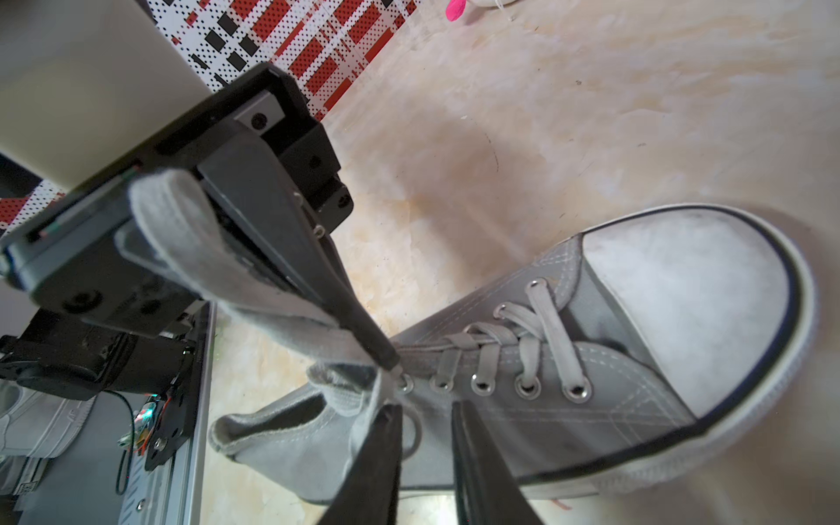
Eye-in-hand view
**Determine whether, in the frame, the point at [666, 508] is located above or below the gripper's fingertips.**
below

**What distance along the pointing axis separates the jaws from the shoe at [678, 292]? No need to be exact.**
~2 centimetres

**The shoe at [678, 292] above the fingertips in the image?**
yes

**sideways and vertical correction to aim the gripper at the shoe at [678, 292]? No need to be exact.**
9 centimetres right / 3 centimetres up

